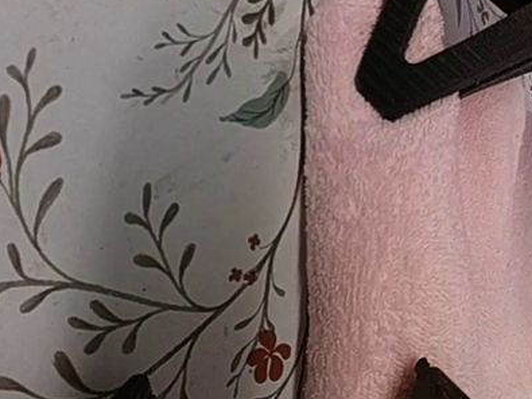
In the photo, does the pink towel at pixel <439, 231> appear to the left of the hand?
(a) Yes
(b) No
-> b
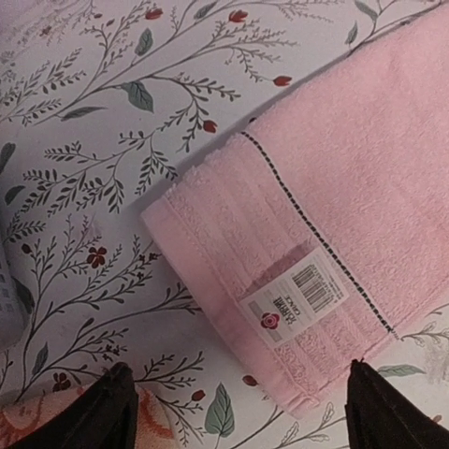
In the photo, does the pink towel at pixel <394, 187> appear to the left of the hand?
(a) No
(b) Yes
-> a
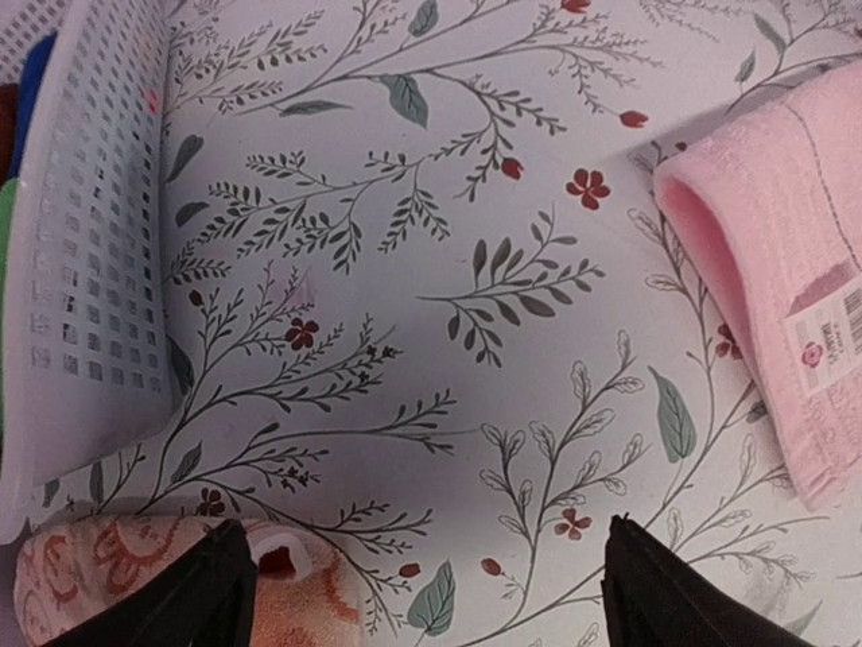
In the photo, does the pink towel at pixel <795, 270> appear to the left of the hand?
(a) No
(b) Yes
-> a
